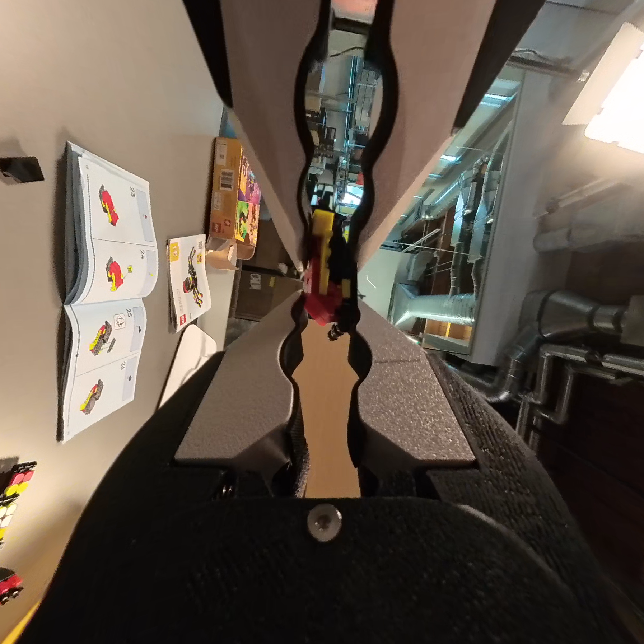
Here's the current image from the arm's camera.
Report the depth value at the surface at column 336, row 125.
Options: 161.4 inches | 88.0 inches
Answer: 161.4 inches
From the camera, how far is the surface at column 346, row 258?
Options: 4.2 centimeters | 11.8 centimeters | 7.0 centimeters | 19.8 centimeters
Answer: 11.8 centimeters
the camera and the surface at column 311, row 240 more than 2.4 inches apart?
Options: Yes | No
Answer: Yes
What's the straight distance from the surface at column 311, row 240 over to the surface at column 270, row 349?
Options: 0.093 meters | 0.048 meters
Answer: 0.048 meters
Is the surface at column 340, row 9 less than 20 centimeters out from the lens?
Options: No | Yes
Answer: Yes
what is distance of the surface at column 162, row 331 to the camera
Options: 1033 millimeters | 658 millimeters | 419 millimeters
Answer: 419 millimeters
